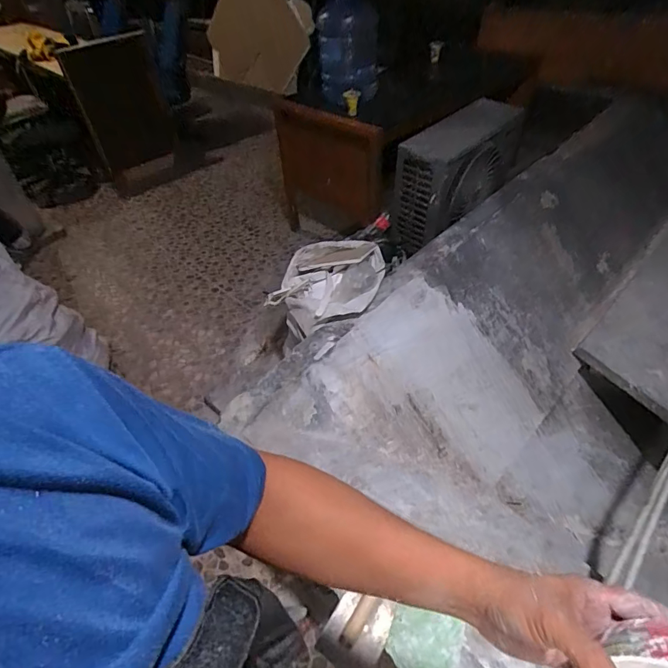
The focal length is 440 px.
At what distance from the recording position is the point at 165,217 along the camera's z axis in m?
2.625

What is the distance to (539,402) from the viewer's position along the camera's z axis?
1.660 metres

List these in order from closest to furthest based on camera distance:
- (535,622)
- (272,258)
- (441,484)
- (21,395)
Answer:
1. (21,395)
2. (535,622)
3. (441,484)
4. (272,258)

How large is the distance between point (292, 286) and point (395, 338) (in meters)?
0.367

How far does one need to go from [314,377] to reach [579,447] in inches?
50.21

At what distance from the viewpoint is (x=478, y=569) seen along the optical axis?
1.245 ft

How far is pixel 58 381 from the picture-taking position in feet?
0.796

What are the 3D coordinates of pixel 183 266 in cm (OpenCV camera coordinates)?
(-79.7, -35.8, 232.2)

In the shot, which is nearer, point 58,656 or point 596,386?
point 58,656

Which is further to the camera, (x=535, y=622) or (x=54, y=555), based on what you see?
(x=535, y=622)

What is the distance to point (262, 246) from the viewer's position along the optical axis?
2.394 meters

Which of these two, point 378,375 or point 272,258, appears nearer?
point 378,375

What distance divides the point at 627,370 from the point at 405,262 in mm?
1040

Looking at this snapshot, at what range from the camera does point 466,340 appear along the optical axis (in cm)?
154.7

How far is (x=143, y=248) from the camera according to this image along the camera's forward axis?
2.570 metres

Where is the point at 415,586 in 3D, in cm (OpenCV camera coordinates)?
(7.1, 22.0, 38.2)

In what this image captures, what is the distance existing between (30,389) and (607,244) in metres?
2.361

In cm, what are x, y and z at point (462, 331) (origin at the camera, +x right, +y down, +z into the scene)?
(45.2, -0.7, 154.3)

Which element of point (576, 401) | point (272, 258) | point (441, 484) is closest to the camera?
point (441, 484)

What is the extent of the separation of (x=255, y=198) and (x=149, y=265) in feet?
2.613

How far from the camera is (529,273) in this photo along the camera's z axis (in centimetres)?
174.6

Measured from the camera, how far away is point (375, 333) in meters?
1.357

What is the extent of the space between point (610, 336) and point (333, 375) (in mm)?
1296
